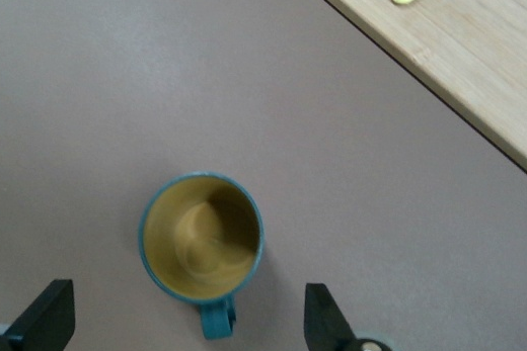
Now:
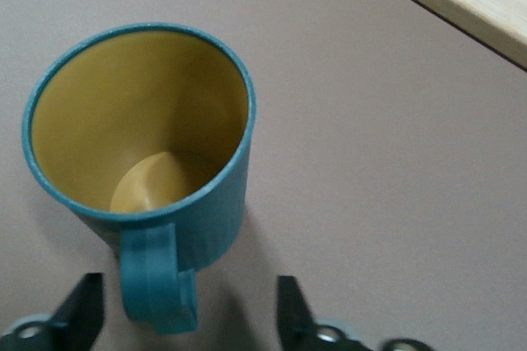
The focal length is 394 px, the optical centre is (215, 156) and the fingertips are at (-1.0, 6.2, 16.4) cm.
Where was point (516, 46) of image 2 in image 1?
[458, 104]
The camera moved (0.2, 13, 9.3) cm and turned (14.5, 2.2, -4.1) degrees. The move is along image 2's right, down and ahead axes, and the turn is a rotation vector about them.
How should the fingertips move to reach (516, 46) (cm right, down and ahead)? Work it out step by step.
Same point in image 1: (458, 104)
Lens distortion: small
Without the rotation = (458, 104) rotated by (-14.5, -2.2, 4.1) degrees = (438, 221)
Parallax in y = 221 - 46 = 175 px
Pixels from centre = 221 - 156 = 65 px
Depth = (focal length * move down - pixels from centre * move ahead) / parallax = (394 * 13 - 65 * 9.3) / 175 = (5122 - 604.5) / 175 = 4517.5 / 175 = 25.8 cm
Right of the camera ≈ 20.0 cm
Down from the camera ≈ -7.3 cm
From the fingertips = (right, down, depth) - fingertips = (20.0, -7.3, 25.8) - (-1.0, 6.2, 16.4) = (21.0, -13.5, 9.4) cm
Between the fingers? no
